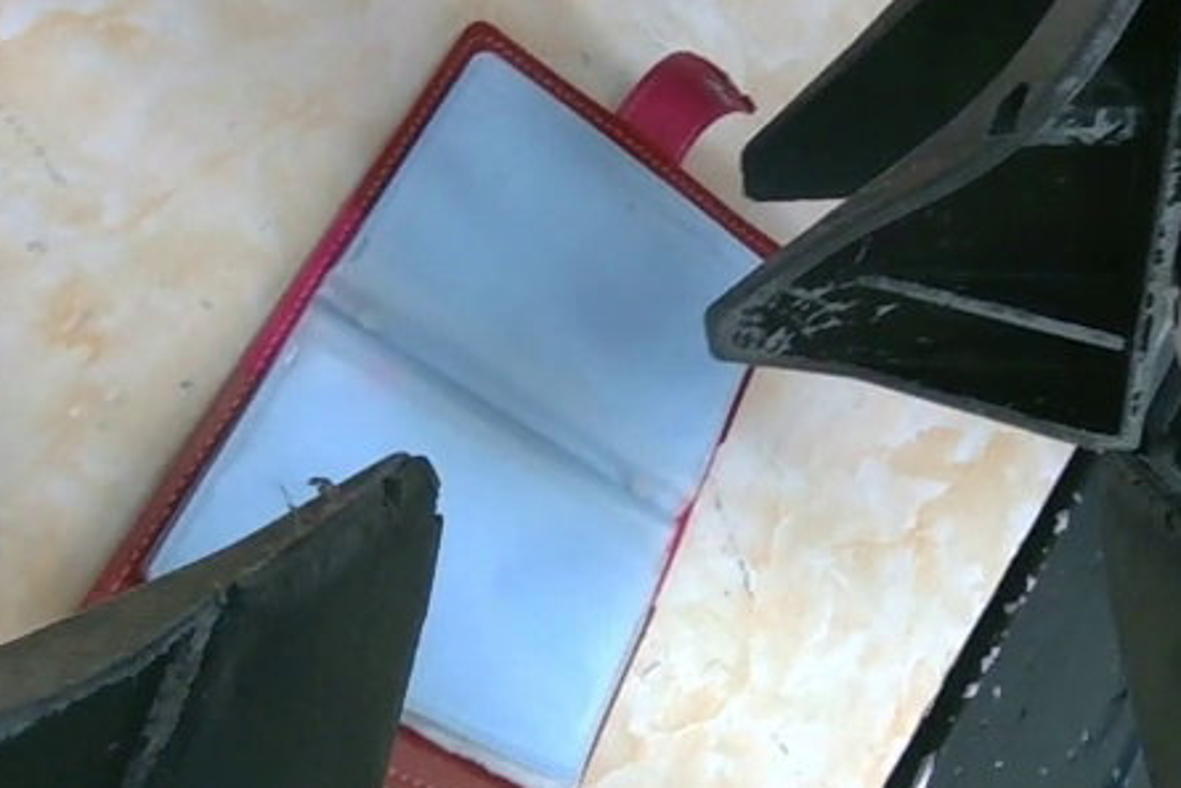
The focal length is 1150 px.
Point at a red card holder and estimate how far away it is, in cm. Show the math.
Position in the image: (476, 335)
Edge pixels: (297, 270), (688, 510)
Size in pixels = √((688 - 297)² + (510 - 270)²) = 459 px
Real size ≈ 10.0 cm
Distance from the camera = focal length × real size / size in pixels = 1150 × 10.0 / 459 = 25.1 cm
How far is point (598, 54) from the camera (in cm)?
29.3
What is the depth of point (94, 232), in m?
0.218
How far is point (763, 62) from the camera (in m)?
0.324
